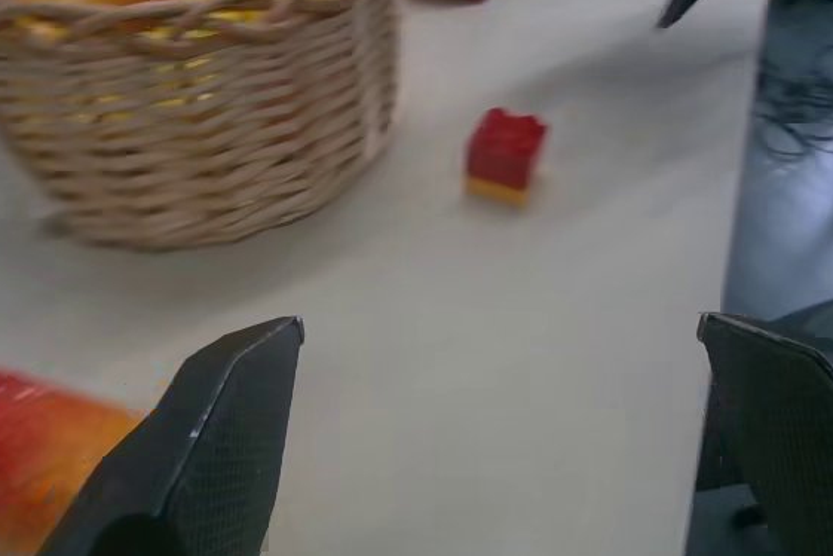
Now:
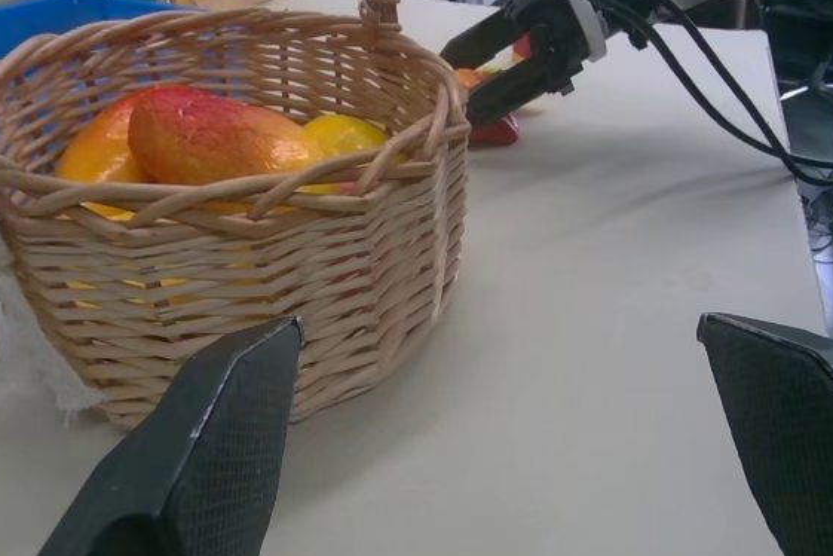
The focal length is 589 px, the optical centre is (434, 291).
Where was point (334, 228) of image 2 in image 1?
[252, 55]
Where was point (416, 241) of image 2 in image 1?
[338, 76]
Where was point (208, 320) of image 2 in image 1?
[143, 137]
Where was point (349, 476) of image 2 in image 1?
[281, 287]
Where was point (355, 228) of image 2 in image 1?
[272, 56]
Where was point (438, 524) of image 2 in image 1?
[351, 326]
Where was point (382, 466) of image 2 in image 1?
[310, 280]
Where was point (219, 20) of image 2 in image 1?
out of view
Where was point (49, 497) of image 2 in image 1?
[27, 292]
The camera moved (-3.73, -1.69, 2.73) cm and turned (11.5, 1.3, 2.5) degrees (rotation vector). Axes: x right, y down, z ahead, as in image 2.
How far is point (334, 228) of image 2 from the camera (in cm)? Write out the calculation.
In image 1: (252, 55)
Lens distortion: small
Corrected for the turn = (252, 55) rotated by (-11.5, -1.3, -2.5) degrees = (241, 190)
Disparity in x = 241 - 334 = -93 px
Pixels from centre = 241 - 434 = -193 px
Depth = (focal length * move right - pixels from centre * move ahead) / disparity = (589 * (-3.73) - (-193) * 2.73) / (-93) = (-2196.97 - (-526.89)) / (-93) = -1670.08 / (-93) = 18.0 cm
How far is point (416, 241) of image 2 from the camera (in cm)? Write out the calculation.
In image 1: (338, 76)
Lens distortion: small
Corrected for the turn = (338, 76) rotated by (-11.5, -1.3, -2.5) degrees = (323, 206)
Disparity in x = 323 - 416 = -93 px
Pixels from centre = 323 - 434 = -111 px
Depth = (focal length * move right - pixels from centre * move ahead) / disparity = (589 * (-3.73) - (-111) * 2.73) / (-93) = (-2196.97 - (-303.03)) / (-93) = -1893.94 / (-93) = 20.4 cm
